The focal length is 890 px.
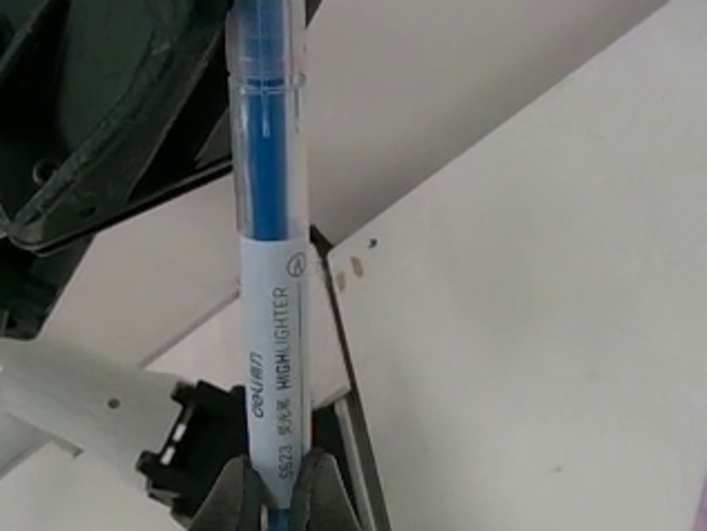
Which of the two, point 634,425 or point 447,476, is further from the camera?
point 447,476

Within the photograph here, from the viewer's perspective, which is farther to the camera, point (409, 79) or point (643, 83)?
point (409, 79)

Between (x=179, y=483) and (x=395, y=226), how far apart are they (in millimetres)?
346

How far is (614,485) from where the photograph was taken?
47.6 centimetres

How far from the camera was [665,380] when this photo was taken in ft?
1.633

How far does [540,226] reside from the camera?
642mm

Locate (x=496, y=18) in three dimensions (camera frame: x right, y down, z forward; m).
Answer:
(0.115, -0.197, 0.741)

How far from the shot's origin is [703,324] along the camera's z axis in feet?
1.655

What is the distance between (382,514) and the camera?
0.567m

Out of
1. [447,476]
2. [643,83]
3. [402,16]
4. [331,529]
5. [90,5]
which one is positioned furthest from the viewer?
[402,16]

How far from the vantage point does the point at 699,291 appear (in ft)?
1.709

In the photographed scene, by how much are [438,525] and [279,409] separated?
429 millimetres

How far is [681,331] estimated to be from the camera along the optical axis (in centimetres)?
51.2

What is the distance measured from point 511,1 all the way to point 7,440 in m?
0.682

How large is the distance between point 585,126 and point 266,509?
0.610 m

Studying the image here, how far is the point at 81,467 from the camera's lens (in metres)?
0.848

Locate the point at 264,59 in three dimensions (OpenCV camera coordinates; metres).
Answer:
(-0.011, -0.025, 0.113)

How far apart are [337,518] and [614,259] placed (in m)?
0.500

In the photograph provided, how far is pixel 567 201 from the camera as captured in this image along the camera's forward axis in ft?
2.098

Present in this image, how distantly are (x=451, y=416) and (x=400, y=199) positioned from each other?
0.293m

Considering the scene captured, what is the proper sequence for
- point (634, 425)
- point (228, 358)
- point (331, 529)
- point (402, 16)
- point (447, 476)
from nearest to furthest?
1. point (331, 529)
2. point (634, 425)
3. point (447, 476)
4. point (402, 16)
5. point (228, 358)

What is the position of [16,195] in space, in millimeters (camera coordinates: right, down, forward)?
(-61, -13, 159)

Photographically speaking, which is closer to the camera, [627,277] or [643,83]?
[627,277]
